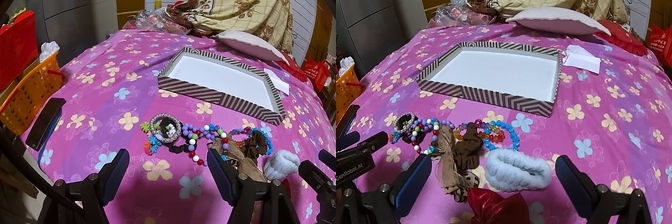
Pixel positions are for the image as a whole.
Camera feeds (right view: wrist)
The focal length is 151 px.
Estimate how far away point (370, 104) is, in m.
0.361
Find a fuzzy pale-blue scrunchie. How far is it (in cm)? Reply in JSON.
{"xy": [518, 173], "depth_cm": 15.7}
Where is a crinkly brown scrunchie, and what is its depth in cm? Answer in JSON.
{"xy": [469, 148], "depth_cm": 19.5}
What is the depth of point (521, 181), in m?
0.157
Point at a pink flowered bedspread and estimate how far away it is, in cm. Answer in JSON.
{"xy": [609, 97], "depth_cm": 27.7}
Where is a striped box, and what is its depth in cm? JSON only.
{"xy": [489, 97], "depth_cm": 28.1}
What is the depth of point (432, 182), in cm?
20.1
